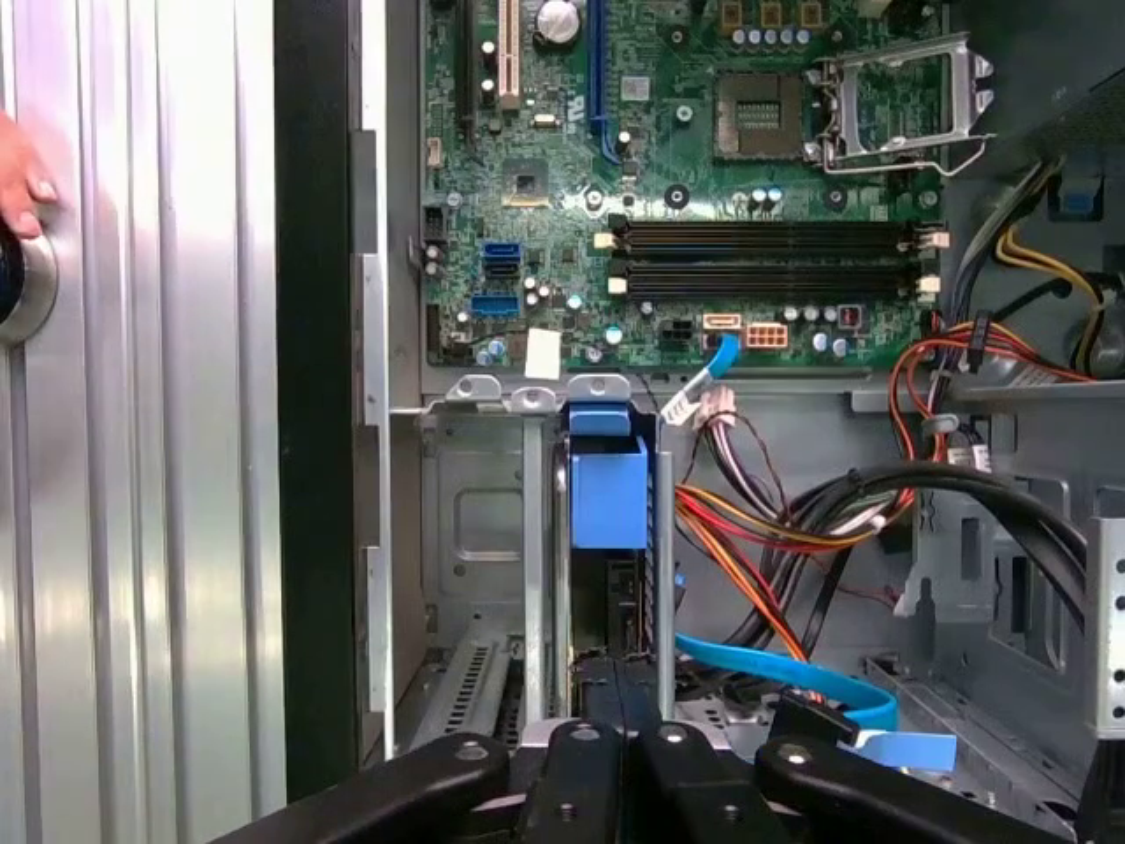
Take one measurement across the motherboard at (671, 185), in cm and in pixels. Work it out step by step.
Actual size ~ 24.7 cm
Edge pixels: (424, 185), (941, 185)
Apparent size = 941 - 424 = 517 px
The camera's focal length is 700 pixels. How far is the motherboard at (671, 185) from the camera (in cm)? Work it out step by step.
Depth = focal length * actual size / apparent size = 700 * 24.7 / 517 = 33.4 cm
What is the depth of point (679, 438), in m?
0.344
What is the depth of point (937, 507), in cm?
29.2
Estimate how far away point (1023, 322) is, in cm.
34.1
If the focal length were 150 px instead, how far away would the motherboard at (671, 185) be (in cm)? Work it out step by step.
Depth = focal length * actual size / apparent size = 150 * 24.7 / 517 = 7.2 cm
